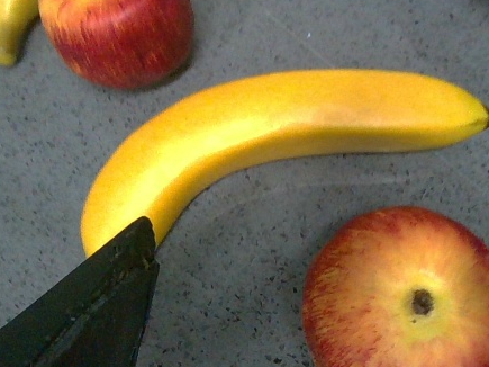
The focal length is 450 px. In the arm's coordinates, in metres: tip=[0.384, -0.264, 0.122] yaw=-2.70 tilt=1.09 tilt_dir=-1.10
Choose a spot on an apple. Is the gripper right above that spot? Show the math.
Apple: pixel (409, 311)
Spot straight below the gripper: (325, 274)
Gap right in the picture: about 0.024 m
Gap up in the picture: about -0.012 m
Picture right, in the arm's axes = (cos(yaw), sin(yaw)) = (cos(-2.70), sin(-2.70)) = (-0.904, -0.427)
Picture up, in the arm's axes = (-sin(yaw), cos(yaw)) = (0.427, -0.904)
Move = gap right * picture right + gap up * picture up = 0.024 * (-0.904, -0.427) + (-0.012) * (0.427, -0.904) = (-0.027, 0.001) m
Goal = tip + move = (0.384, -0.264) + (-0.027, 0.001) = (0.357, -0.263) m
Length of the move = sqrt((-0.027)^2 + 0.001^2) = 0.027 m
Lined up (within 0.02 m)? 0.027 >= 0.02, so no
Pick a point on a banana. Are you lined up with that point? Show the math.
Banana: pixel (237, 125)
Spot straight below the gripper: (325, 274)
Gap right in the picture: about -0.034 m
Gap up in the picture: about 0.066 m
Picture right, in the arm's axes = (cos(yaw), sin(yaw)) = (cos(-2.70), sin(-2.70)) = (-0.904, -0.427)
Picture up, in the arm's axes = (-sin(yaw), cos(yaw)) = (0.427, -0.904)
Move = gap right * picture right + gap up * picture up = -0.034 * (-0.904, -0.427) + 0.066 * (0.427, -0.904) = (0.059, -0.045) m
Goal = tip + move = (0.384, -0.264) + (0.059, -0.045) = (0.443, -0.309) m
Length of the move = sqrt(0.059^2 + (-0.045)^2) = 0.074 m
Lined up (within 0.02 m)? 0.074 >= 0.02, so no
